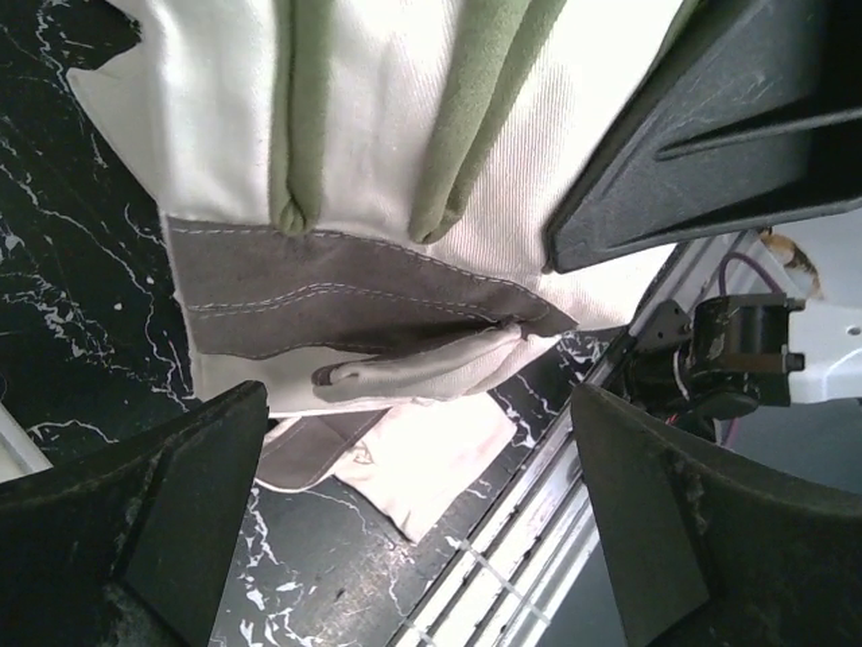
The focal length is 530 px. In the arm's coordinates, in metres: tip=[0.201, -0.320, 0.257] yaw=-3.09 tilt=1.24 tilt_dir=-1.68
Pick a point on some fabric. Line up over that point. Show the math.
Fabric: at (423, 454)
Spot straight below the gripper: (281, 457)
Error right in the image ≈ 0.108 m
Error up in the image ≈ 0.008 m
Image right, in the arm's axes = (cos(yaw), sin(yaw)) = (cos(-3.09), sin(-3.09)) = (-0.999, -0.052)
Image up, in the arm's axes = (-sin(yaw), cos(yaw)) = (0.052, -0.999)
Move = error right * image right + error up * image up = 0.108 * (-0.999, -0.052) + 0.008 * (0.052, -0.999) = (-0.107, -0.014) m
Goal = tip + move = (0.201, -0.320) + (-0.107, -0.014) = (0.094, -0.334) m
Length of the move = sqrt((-0.107)^2 + (-0.014)^2) = 0.108 m
Lined up before moving (within 0.02 m)? 0.108 >= 0.02, so no
